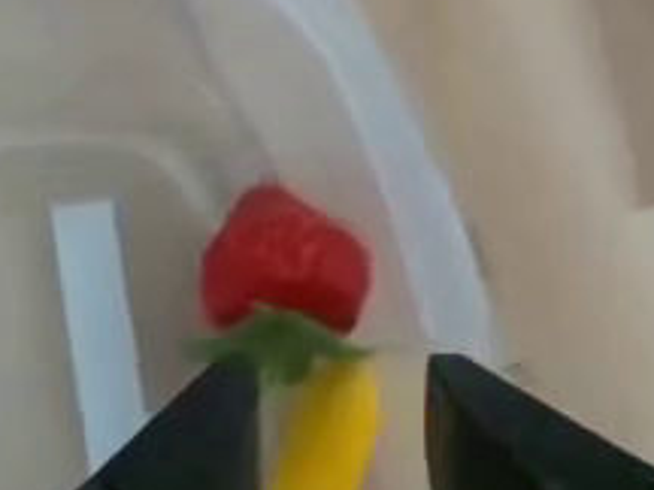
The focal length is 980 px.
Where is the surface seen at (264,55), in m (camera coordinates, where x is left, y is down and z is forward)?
(0.014, -0.041, 0.215)

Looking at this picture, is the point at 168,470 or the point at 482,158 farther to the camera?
the point at 482,158

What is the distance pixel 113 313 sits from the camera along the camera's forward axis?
19.9cm

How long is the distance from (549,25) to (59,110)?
0.374 feet

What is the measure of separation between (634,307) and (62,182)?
129mm

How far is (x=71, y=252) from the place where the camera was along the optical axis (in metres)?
0.199

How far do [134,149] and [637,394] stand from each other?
0.123 metres

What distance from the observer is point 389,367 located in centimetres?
21.2

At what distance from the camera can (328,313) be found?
0.183 metres

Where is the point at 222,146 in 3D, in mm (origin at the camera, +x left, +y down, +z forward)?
(22, -21, 209)

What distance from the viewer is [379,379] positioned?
0.211 meters

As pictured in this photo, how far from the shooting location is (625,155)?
0.234 meters

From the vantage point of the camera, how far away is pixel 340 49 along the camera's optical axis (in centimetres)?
21.9

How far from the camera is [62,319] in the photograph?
19.7 centimetres

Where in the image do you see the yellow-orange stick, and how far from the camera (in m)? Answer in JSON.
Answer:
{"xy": [310, 488], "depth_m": 0.174}

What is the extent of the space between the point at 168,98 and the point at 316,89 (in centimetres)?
3.2

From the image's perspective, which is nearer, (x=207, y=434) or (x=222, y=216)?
(x=207, y=434)
